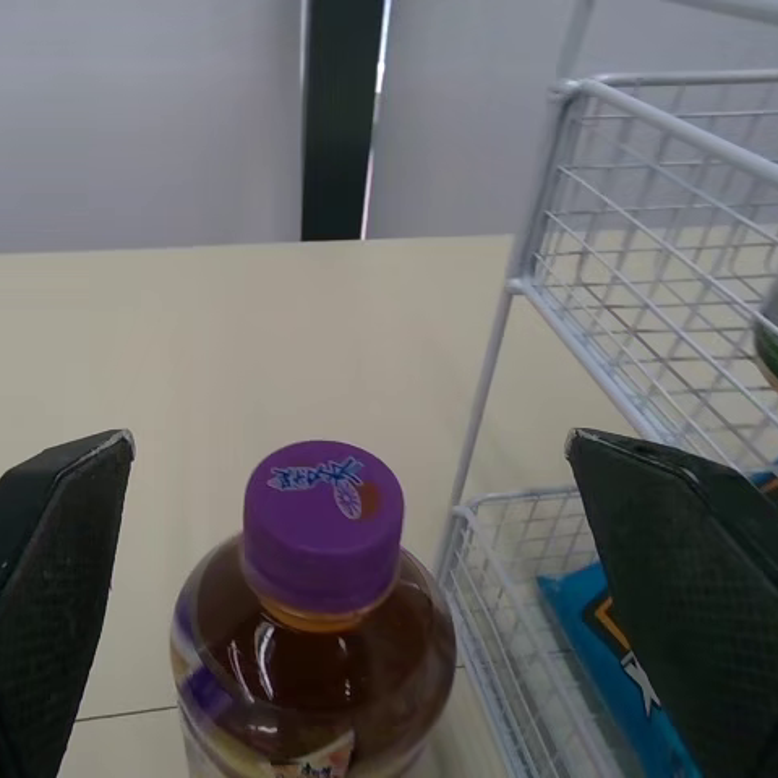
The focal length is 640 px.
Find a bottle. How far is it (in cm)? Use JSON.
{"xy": [313, 636], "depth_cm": 11.8}
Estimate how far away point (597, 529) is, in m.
0.094
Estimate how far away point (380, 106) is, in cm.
63.7
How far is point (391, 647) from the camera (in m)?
0.122
